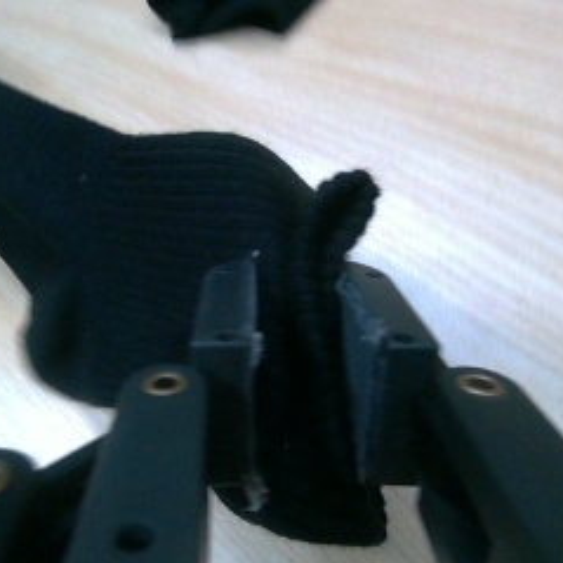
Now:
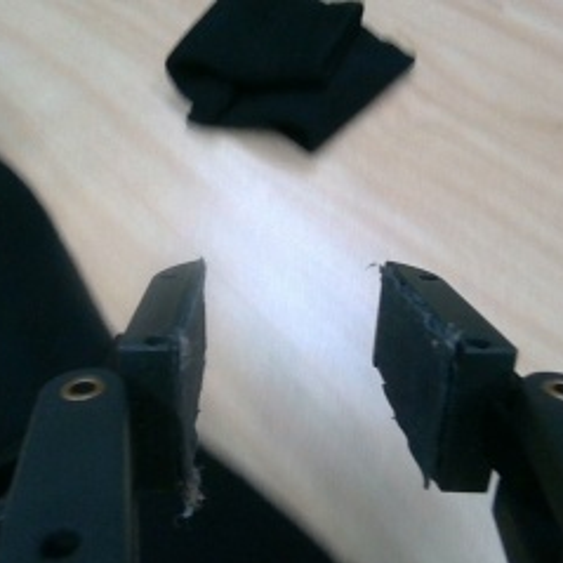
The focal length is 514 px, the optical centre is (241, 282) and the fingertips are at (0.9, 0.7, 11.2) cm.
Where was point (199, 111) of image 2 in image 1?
[179, 28]
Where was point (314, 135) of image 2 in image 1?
[282, 17]
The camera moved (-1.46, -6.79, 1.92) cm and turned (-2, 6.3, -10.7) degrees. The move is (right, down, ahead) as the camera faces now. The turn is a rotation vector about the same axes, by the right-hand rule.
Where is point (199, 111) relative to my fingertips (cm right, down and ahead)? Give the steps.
Same point in image 1: (179, 28)
Lens distortion: small
Without the rotation = (179, 28) rotated by (2, -6.3, 10.7) degrees = (171, -11)
Shift in y = -11 − 111 = -122 px
Pixels from centre = -11 − 282 = -293 px
Depth = (focal length × move down − pixels from centre × move ahead) ÷ shift = (514 × (-6.79) − (-293) × 1.92) ÷ (-122) = (-3490.06 − (-562.56)) ÷ (-122) = -2927.5 ÷ (-122) = 24.0 cm
Right of the camera = (x − centre x) × depth ÷ focal length = (199 − 241) × 24.0 ÷ 514 = -2.0 cm
Down from the camera = (y − centre y) × depth ÷ focal length = (111 − 282) × 24.0 ÷ 514 = -8.0 cm
Offset = (right, down, depth) − fingertips = (-2.0, -8.0, 24.0) − (0.9, 0.7, 11.2) = (-2.9, -8.7, 12.8) cm
Between the fingers? no
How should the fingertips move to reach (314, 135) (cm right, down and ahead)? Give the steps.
Same point in image 1: (282, 17)
Lens distortion: small
Without the rotation = (282, 17) rotated by (2, -6.3, 10.7) degrees = (277, 3)
Shift in y = 3 − 135 = -132 px
Pixels from centre = 3 − 282 = -279 px
Depth = (focal length × move down − pixels from centre × move ahead) ÷ shift = (514 × (-6.79) − (-279) × 1.92) ÷ (-132) = (-3490.06 − (-535.68)) ÷ (-132) = -2954.38 ÷ (-132) = 22.4 cm
Right of the camera = (x − centre x) × depth ÷ focal length = (314 − 241) × 22.4 ÷ 514 = 3.2 cm
Down from the camera = (y − centre y) × depth ÷ focal length = (135 − 282) × 22.4 ÷ 514 = -6.4 cm
Offset = (right, down, depth) − fingertips = (3.2, -6.4, 22.4) − (0.9, 0.7, 11.2) = (2.3, -7.1, 11.2) cm
Between the fingers? no
